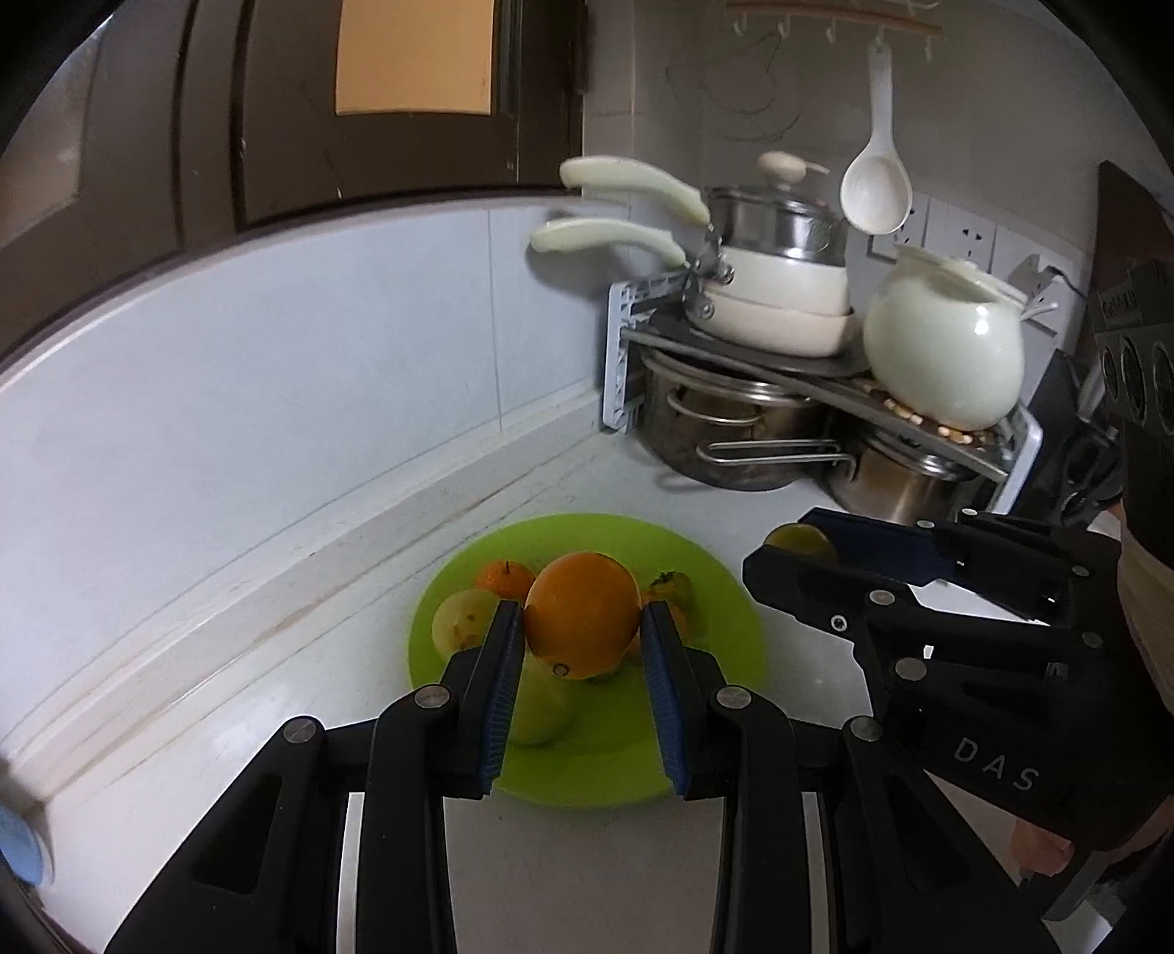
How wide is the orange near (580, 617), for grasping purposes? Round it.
about 3 cm
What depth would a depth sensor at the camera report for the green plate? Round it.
about 21 cm
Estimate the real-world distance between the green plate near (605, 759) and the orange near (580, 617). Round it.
about 15 cm
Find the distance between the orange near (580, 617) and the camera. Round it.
about 11 cm
